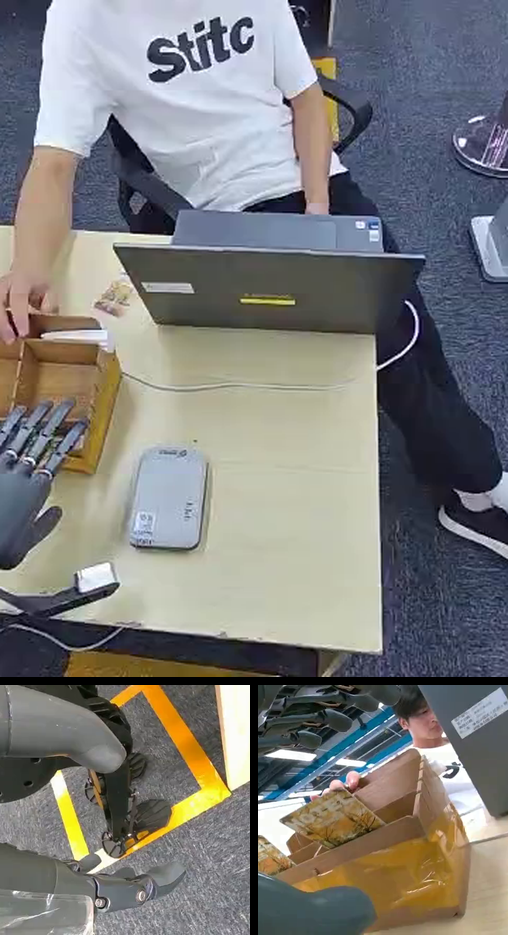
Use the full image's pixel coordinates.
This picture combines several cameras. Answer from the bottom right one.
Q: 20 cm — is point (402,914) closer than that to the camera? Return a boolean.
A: True
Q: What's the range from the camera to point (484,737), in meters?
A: 0.312 m.
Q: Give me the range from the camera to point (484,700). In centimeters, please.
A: 29.9 cm.
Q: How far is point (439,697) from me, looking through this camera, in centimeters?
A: 30.7 cm.
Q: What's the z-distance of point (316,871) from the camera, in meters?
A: 0.177 m.
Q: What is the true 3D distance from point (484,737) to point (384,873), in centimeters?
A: 24.7 cm.
